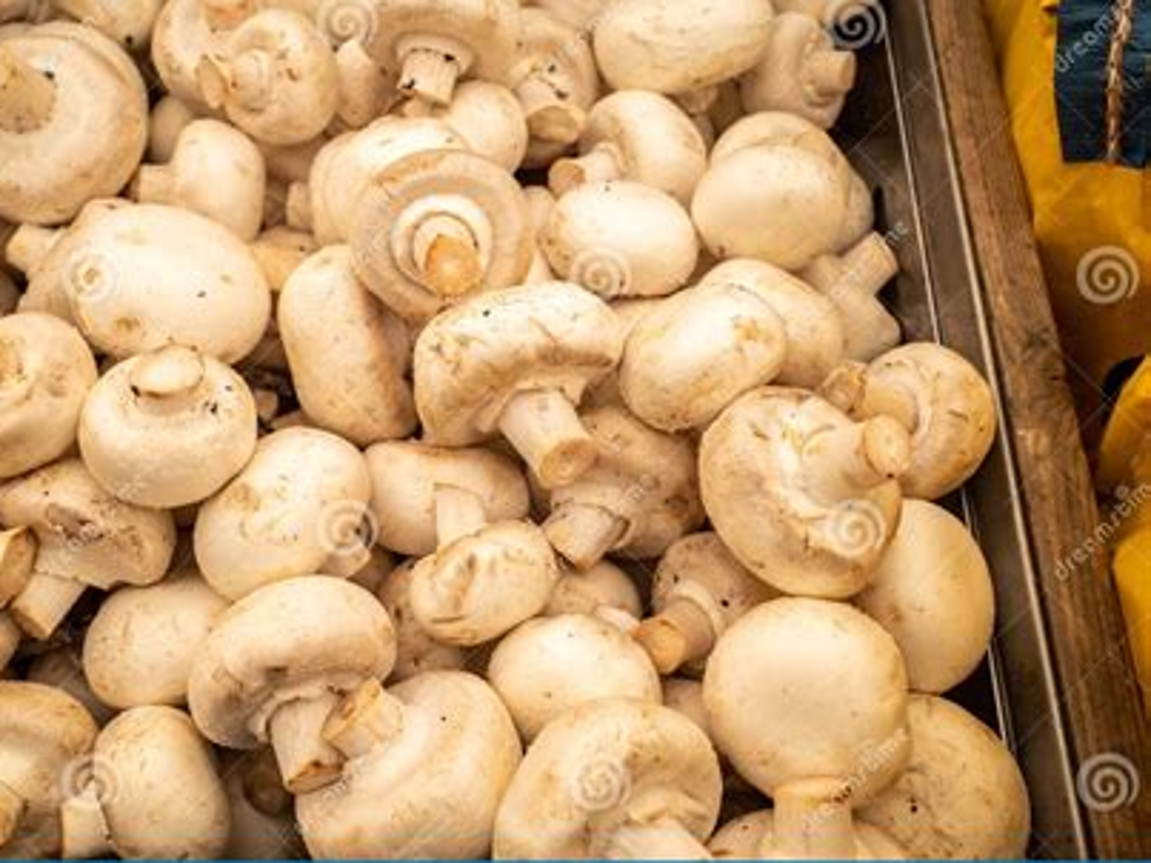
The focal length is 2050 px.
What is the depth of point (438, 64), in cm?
45.9
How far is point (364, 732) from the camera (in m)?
0.376
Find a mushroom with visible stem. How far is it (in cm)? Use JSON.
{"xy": [147, 281], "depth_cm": 42.0}
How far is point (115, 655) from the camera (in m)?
0.406
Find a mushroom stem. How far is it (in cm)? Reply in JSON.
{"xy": [7, 90], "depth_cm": 44.6}
